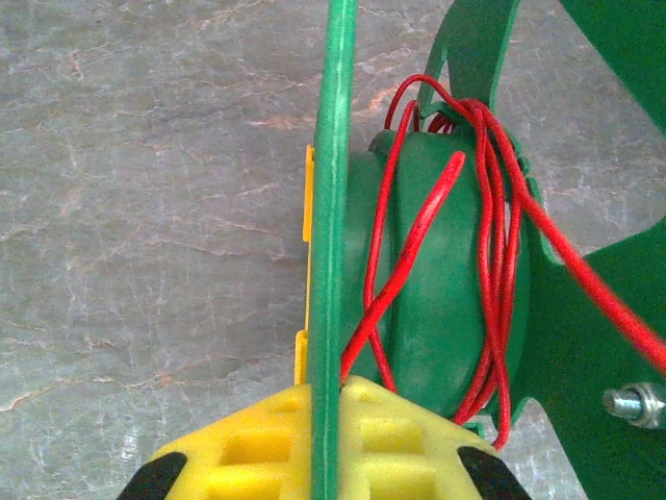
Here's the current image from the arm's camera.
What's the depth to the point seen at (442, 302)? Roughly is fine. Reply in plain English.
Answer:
Close to 128 millimetres.
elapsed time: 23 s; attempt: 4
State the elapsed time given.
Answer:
23 s
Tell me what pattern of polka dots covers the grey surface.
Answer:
No polka dots; it has stone-like veining.
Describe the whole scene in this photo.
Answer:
A green reel-like object wound with red cord rests on a grey, stone-patterned surface, with a bolt visible at the right. Yellow gripper fingers reach in from the bottom edge, and a long green strip runs vertically through the view.
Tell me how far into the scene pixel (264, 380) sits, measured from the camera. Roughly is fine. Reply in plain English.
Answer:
Maybe 306 millimetres.
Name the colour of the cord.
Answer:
The cord is red.
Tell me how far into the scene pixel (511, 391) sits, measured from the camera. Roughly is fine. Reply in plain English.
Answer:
Somewhere near 135 millimetres.
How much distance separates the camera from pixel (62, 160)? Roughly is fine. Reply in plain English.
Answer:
Pixel (62, 160) sits about 297 millimetres away.
